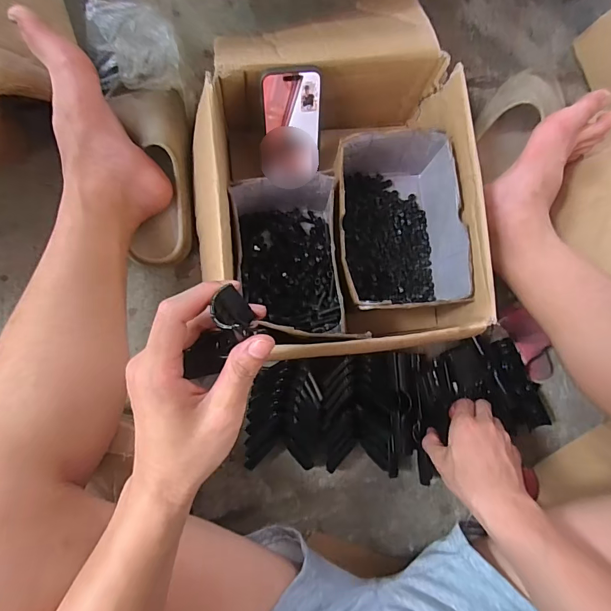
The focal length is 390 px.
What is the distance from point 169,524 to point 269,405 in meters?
0.22

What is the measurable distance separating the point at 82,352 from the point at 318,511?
36.0 centimetres

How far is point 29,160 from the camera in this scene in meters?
0.54

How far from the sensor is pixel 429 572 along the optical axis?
425 millimetres

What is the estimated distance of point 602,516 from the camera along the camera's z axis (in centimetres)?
37.7

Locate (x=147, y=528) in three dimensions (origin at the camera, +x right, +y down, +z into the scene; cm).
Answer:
(-10.0, 14.1, 24.9)

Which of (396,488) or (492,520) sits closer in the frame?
(492,520)

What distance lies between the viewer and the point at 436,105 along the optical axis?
51.8 centimetres

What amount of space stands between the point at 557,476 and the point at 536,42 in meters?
0.67

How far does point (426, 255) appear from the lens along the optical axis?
21.87 inches

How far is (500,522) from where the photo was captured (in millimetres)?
372

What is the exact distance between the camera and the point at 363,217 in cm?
54.5

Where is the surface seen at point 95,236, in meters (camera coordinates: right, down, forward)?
(-0.223, -0.073, 0.417)

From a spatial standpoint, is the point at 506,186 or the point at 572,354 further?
the point at 506,186

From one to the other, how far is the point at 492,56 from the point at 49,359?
744mm

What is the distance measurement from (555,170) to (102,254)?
532 millimetres

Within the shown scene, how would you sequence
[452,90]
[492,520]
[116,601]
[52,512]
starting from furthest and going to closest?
[452,90], [492,520], [52,512], [116,601]

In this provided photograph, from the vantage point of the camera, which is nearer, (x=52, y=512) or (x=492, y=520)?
(x=52, y=512)

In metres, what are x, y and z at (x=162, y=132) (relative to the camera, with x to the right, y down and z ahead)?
(-0.171, -0.207, 0.473)

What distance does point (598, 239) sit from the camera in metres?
0.49

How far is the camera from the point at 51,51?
0.40m

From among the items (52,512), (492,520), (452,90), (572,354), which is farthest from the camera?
(452,90)

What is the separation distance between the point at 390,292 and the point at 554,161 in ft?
0.82
